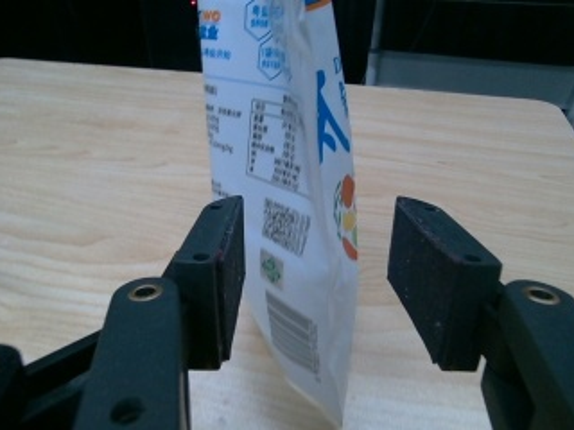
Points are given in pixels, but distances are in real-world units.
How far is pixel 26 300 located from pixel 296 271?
17.3 cm

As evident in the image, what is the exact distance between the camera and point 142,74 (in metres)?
0.53

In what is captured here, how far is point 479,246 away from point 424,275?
0.01 metres

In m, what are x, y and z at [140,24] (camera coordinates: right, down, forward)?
(-0.542, -0.710, 1.440)

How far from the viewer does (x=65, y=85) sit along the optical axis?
502 millimetres

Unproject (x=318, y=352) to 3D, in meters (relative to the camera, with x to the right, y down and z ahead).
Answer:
(0.010, 0.043, 0.123)

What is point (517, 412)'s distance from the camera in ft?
0.20

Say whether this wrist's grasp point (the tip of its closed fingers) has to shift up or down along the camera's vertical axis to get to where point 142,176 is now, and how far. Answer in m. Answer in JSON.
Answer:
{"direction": "up", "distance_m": 0.037}

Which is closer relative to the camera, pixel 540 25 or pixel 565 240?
pixel 565 240

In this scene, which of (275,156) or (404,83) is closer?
(275,156)

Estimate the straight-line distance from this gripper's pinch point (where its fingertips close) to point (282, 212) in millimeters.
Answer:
21

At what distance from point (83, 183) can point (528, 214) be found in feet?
1.07

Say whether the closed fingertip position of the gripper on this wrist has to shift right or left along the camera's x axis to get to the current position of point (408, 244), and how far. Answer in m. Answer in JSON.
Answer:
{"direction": "right", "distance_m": 0.020}

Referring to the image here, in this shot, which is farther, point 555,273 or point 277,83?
point 555,273

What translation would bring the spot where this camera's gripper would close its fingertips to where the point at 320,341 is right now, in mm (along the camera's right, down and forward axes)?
(2, 32, 7)

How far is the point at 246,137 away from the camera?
4.79 inches

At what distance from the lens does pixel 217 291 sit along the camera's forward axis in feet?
0.24

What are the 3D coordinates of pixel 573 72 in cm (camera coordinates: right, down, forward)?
(95.7, -47.7, 129.4)

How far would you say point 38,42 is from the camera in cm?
135.3

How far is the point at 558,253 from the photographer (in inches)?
8.97

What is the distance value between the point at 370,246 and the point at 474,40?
1.50 meters

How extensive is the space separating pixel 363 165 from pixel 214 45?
213mm

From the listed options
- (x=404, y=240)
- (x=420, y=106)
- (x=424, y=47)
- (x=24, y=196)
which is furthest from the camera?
(x=424, y=47)

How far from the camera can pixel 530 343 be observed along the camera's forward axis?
2.29 inches

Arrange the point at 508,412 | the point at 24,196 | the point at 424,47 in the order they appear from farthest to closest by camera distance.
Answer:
the point at 424,47
the point at 24,196
the point at 508,412

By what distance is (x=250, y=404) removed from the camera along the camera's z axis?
161mm

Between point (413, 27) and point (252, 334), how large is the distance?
159.5 cm
